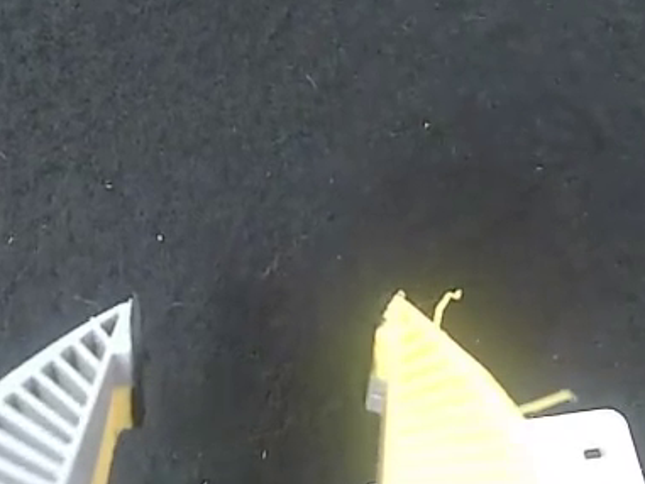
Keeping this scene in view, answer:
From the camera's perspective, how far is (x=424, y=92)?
0.228 metres

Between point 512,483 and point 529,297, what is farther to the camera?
point 529,297

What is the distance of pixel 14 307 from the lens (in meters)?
0.178

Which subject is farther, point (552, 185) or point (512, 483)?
point (552, 185)

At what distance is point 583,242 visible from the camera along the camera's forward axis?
22.0 cm

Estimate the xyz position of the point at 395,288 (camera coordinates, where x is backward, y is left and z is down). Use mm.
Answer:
(-202, -18, 12)

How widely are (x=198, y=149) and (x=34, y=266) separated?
5.3 centimetres

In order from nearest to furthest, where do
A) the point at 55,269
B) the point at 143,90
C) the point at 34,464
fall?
the point at 34,464
the point at 55,269
the point at 143,90

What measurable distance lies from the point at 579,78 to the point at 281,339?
12.4 centimetres

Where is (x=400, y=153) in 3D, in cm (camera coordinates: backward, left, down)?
(-21.8, -2.1, -2.5)

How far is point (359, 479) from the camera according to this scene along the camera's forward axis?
0.598 feet

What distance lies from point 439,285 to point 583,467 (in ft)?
0.172

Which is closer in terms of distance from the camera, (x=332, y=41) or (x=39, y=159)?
(x=39, y=159)

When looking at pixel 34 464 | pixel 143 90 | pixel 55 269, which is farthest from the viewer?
pixel 143 90

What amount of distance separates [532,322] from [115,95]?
0.410 feet

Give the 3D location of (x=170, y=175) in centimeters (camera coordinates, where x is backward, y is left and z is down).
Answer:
(-20.0, 4.0, -1.8)

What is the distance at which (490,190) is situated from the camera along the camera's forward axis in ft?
0.721

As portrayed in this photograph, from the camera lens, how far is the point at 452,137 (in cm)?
22.4

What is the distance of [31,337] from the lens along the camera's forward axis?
0.176 metres

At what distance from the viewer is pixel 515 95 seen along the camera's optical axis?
234 millimetres

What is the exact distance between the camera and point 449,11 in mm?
241

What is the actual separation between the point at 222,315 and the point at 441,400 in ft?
0.300
